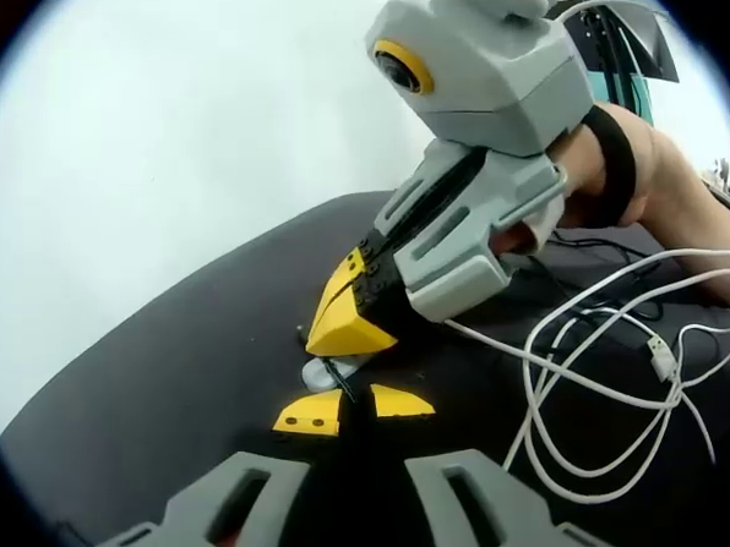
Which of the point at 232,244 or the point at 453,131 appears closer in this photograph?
the point at 453,131

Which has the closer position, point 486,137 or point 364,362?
point 486,137

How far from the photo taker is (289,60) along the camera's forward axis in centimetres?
36.4

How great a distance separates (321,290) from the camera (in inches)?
8.30

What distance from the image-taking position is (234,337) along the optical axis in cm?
17.2

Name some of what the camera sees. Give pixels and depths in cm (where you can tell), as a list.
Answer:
- small white plug (320, 373): 12.5 cm
- black tabletop (172, 361): 15.2 cm
- white cable (598, 389)

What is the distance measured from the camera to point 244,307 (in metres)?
0.208

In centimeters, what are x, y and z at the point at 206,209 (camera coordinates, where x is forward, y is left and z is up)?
(31.9, 23.0, 9.3)

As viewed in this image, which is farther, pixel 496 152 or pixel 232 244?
pixel 232 244

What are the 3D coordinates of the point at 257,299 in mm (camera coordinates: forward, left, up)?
(217, 96, -23)

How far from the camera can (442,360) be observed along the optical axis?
0.416ft

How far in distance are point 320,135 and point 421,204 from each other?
0.448 m

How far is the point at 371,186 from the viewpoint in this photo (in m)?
0.618

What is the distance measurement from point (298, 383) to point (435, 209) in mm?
111

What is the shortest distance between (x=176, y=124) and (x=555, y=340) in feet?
1.531

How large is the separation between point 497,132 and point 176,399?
8.29 inches

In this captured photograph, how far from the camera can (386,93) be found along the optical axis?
2.009 ft

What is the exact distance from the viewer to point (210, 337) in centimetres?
17.7
